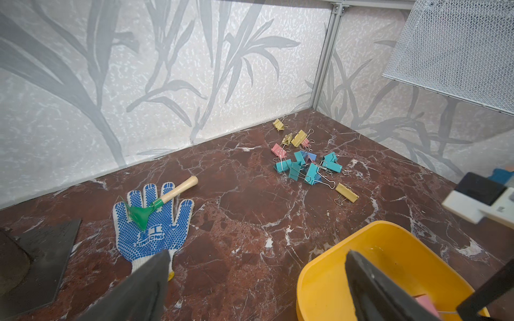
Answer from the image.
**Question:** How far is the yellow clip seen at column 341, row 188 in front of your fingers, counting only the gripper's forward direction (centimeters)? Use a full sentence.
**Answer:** The gripper's remaining advance to be level with the yellow clip seen at column 341, row 188 is 32.4 cm.

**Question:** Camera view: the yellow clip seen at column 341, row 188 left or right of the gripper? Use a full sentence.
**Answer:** Aligning the TCP with the yellow clip seen at column 341, row 188 requires a shift to the right.

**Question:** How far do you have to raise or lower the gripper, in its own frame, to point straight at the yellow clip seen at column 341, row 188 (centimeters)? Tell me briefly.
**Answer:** It's 18.9 cm down in the gripper's frame.

